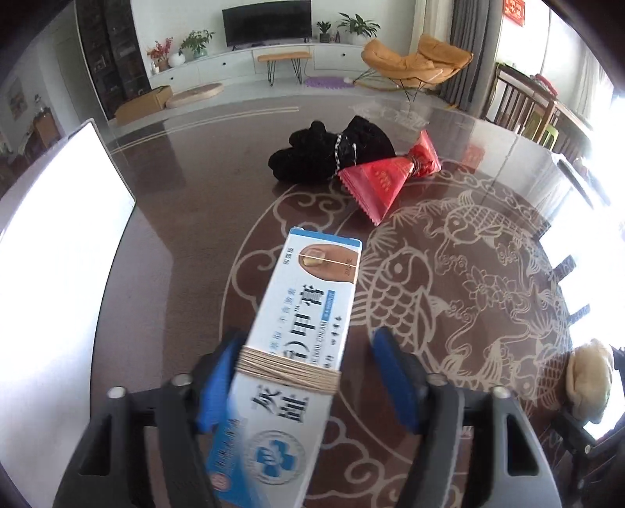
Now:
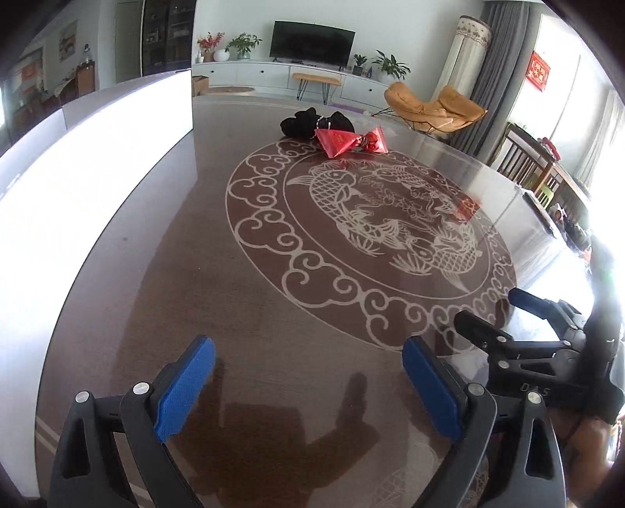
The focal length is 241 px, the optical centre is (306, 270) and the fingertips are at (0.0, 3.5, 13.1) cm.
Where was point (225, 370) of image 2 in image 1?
out of view
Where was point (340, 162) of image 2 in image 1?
[393, 226]
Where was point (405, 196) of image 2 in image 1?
[495, 271]
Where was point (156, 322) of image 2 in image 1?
out of view
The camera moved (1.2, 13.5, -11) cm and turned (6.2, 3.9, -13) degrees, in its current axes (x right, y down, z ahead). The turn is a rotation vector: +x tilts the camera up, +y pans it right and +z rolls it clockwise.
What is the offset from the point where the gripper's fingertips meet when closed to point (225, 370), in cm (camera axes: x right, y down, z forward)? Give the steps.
Match in image 1: out of view, so can't triangulate
Estimated depth ~ 12.1 cm
Right of the camera ~ -4.5 cm
Down from the camera ~ 5.6 cm
Offset = (right, down, depth) - fingertips = (-4.5, 5.6, 12.1) - (0.0, 3.5, 13.1) = (-4.5, 2.1, -1.0) cm
Between the fingers? no
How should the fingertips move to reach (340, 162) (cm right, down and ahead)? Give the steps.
Match in image 1: (393, 226)
Lens distortion: too large to triangulate
Estimated depth ~ 27.8 cm
Right of the camera ~ 4.3 cm
Down from the camera ~ -13.6 cm
Offset = (right, down, depth) - fingertips = (4.3, -13.6, 27.8) - (0.0, 3.5, 13.1) = (4.3, -17.1, 14.7) cm
Between the fingers? no
